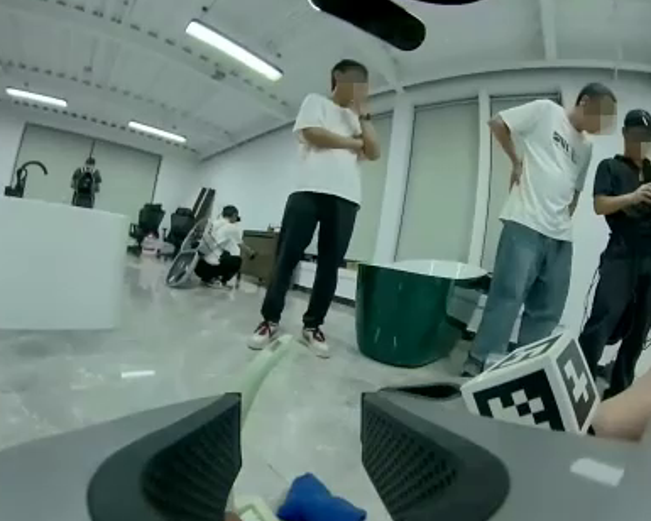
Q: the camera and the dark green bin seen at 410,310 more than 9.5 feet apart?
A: nope
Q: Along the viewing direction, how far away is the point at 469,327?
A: 6.9 feet
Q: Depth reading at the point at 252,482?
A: 1.4 feet
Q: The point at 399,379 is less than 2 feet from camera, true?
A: nope
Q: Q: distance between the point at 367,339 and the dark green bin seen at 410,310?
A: 0.9 feet
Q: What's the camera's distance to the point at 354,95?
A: 4.2 feet
